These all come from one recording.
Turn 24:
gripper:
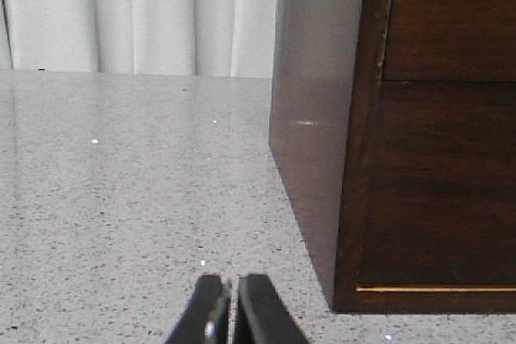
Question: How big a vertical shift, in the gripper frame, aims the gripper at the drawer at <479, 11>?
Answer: Up by 3.5 cm

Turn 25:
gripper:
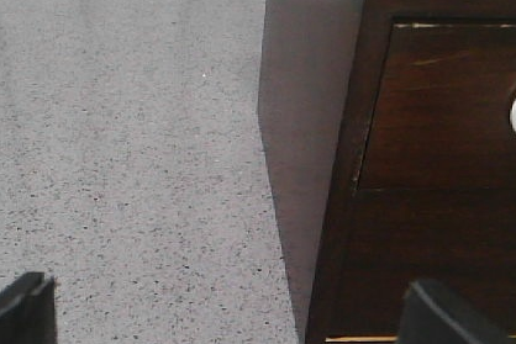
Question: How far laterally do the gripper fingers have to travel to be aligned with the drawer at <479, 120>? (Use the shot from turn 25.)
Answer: Right by 10.3 cm

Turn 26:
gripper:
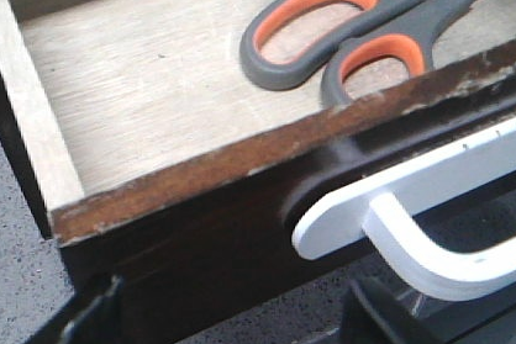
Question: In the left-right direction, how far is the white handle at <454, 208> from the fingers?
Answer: Right by 7.0 cm

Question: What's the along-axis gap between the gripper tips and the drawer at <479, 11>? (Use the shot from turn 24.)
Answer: Approximately 15.6 cm

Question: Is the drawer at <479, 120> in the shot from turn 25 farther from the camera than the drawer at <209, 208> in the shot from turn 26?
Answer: Yes

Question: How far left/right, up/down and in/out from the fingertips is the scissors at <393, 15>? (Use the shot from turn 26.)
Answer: Right by 7.3 cm, up by 3.1 cm, forward by 17.2 cm

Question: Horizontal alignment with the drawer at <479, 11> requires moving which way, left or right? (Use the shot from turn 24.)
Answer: Right

